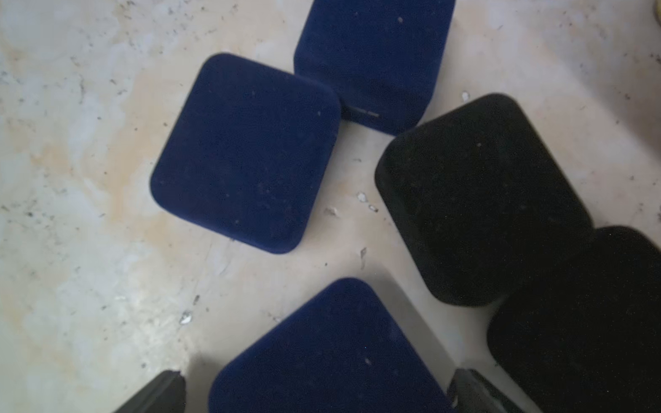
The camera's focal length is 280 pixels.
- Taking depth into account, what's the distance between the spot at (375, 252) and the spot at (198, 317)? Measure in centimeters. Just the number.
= 6.8
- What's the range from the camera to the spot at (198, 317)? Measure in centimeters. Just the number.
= 10.0
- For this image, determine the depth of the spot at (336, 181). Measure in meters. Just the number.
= 0.113
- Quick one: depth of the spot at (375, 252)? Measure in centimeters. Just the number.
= 10.7
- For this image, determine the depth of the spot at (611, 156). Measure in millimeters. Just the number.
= 123
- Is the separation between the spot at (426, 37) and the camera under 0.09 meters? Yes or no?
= No.
